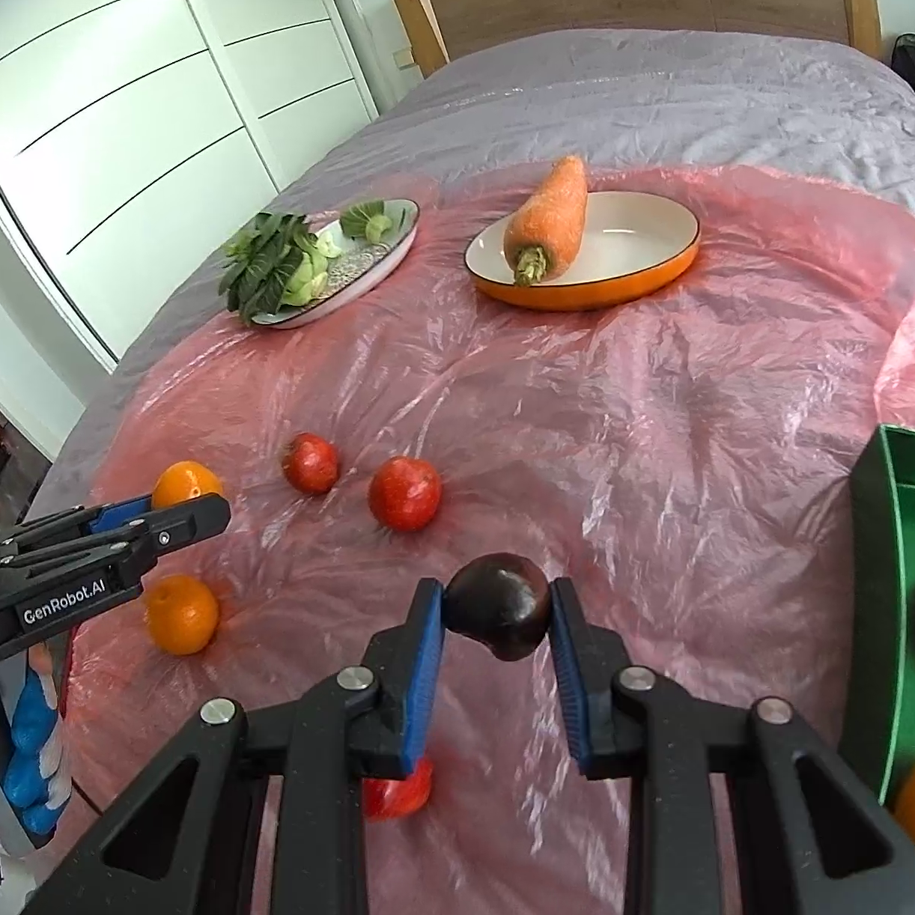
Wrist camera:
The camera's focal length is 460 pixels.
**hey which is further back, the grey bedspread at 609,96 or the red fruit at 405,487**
The grey bedspread

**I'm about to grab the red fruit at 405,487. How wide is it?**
1.2 inches

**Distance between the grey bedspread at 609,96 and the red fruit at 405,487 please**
31.4 inches

